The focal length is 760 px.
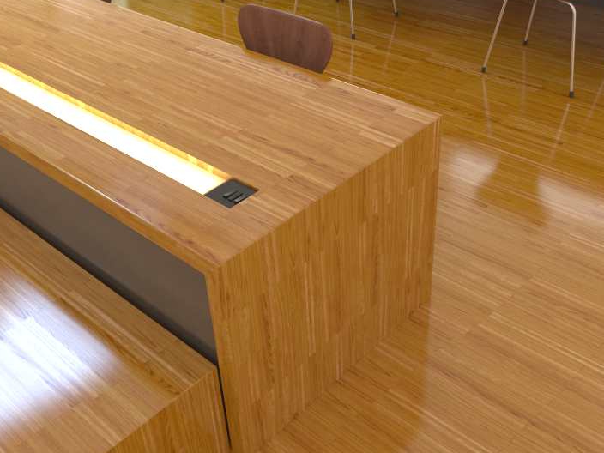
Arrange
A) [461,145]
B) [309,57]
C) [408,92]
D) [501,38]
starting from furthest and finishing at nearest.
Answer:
[501,38], [408,92], [461,145], [309,57]

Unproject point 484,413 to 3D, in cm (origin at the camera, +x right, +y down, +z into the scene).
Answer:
(45, 46, 192)

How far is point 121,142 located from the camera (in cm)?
192

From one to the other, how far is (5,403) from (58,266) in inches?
18.2

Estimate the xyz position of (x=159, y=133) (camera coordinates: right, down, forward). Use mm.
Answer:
(-361, -236, 1901)

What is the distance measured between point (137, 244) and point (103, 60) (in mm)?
834

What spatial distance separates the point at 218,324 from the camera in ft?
5.20

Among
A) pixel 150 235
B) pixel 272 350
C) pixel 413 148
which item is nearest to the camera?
pixel 150 235

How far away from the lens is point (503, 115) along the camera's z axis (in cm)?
311

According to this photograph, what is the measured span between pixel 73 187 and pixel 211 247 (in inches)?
18.4

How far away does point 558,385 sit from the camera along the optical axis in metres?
1.98

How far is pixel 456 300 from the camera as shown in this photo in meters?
2.25

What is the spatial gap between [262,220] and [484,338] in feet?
2.80

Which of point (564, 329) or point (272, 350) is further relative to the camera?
point (564, 329)

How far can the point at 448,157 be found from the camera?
2.88 meters

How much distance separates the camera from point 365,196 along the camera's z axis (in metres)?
1.77

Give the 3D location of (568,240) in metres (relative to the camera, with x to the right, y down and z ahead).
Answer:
(0.83, 0.04, 2.45)

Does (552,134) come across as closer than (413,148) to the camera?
No

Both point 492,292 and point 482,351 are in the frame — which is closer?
point 482,351

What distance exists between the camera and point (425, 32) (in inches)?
151

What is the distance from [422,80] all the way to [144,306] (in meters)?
1.99

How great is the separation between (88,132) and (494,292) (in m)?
1.24

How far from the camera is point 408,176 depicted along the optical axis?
1.89 m
